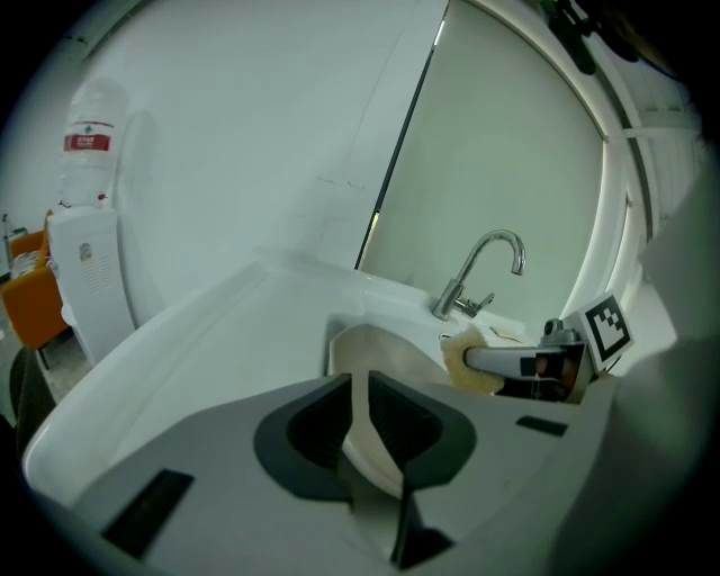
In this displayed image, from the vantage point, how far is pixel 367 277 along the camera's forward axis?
0.42 metres

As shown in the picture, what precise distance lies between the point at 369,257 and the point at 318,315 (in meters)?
0.34

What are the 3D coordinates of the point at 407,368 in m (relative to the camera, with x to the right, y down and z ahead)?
(0.101, 0.174, 0.338)

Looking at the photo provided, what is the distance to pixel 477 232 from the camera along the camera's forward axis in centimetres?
57.2

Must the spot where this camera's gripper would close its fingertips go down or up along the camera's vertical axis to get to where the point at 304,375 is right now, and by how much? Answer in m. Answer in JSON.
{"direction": "down", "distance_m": 0.050}

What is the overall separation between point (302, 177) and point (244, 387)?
414 millimetres

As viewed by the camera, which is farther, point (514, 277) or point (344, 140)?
point (514, 277)

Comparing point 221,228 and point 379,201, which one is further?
point 379,201

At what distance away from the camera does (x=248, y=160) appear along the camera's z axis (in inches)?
12.35

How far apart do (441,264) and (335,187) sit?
1.527 feet

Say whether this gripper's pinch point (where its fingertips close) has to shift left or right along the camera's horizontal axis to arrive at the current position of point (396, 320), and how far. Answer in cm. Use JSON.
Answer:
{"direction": "right", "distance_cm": 7.0}

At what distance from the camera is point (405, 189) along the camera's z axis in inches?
20.11

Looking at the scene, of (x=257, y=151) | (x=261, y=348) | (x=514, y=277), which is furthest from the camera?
(x=514, y=277)

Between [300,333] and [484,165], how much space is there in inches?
32.22

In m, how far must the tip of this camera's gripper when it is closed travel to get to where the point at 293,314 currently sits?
0.21

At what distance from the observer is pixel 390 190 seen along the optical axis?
1.671 feet

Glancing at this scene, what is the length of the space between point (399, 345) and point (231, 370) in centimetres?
30.9

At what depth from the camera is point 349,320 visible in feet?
1.03

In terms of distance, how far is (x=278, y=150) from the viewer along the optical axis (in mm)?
314

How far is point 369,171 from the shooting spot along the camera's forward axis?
0.35m

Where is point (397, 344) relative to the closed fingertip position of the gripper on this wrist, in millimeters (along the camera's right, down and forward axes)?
(72, 71, 243)

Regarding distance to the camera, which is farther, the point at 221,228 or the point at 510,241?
the point at 221,228

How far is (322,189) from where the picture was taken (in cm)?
35.8

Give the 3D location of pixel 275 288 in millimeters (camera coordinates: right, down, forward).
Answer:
(-174, 2, 325)

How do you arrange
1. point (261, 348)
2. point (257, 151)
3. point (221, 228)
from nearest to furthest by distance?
1. point (261, 348)
2. point (257, 151)
3. point (221, 228)

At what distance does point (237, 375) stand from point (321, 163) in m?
0.43

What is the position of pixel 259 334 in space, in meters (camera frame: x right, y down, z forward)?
(-0.140, 0.065, 0.210)
